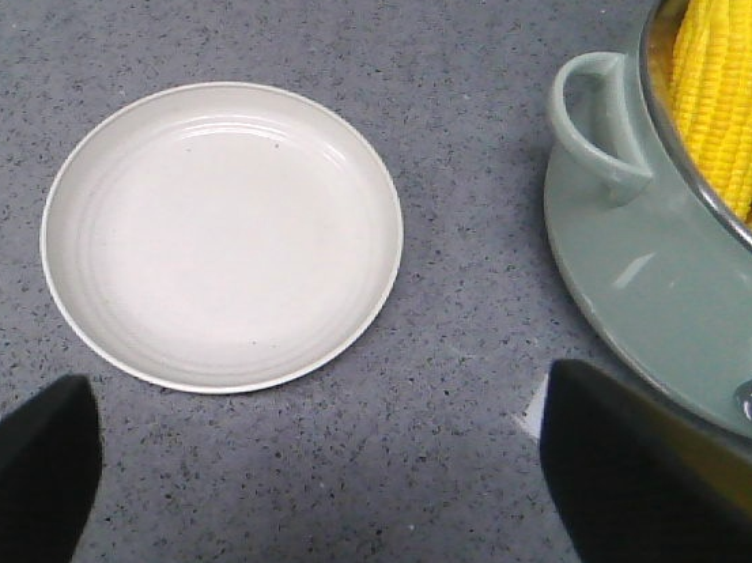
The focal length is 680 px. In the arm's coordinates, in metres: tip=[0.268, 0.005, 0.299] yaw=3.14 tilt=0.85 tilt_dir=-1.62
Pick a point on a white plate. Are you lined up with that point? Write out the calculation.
White plate: at (223, 231)
Where the gripper would land, going straight down: (283, 523)
Gap right in the image ~ -0.038 m
Gap up in the image ~ 0.155 m
Image right, in the arm's axes = (cos(yaw), sin(yaw)) = (cos(3.14), sin(3.14)) = (-1.000, 0.002)
Image up, in the arm's axes = (-sin(yaw), cos(yaw)) = (-0.002, -1.000)
Move = gap right * image right + gap up * image up = -0.038 * (-1.000, 0.002) + 0.155 * (-0.002, -1.000) = (0.038, -0.155) m
Goal = tip + move = (0.268, 0.005) + (0.038, -0.155) = (0.306, -0.150) m
Distance to move = sqrt(0.038**2 + (-0.155)**2) = 0.160 m
Lined up (within 0.02 m)? 0.160 >= 0.02, so no
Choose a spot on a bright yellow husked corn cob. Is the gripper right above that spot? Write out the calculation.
Bright yellow husked corn cob: at (720, 78)
Where the gripper would land, going straight down: (283, 523)
Gap right in the image ~ 0.188 m
Gap up in the image ~ 0.177 m
Image right, in the arm's axes = (cos(yaw), sin(yaw)) = (cos(3.14), sin(3.14)) = (-1.000, 0.002)
Image up, in the arm's axes = (-sin(yaw), cos(yaw)) = (-0.002, -1.000)
Move = gap right * image right + gap up * image up = 0.188 * (-1.000, 0.002) + 0.177 * (-0.002, -1.000) = (-0.188, -0.177) m
Goal = tip + move = (0.268, 0.005) + (-0.188, -0.177) = (0.080, -0.172) m
Distance to move = sqrt((-0.188)**2 + (-0.177)**2) = 0.258 m
Lined up (within 0.02 m)? 0.258 >= 0.02, so no
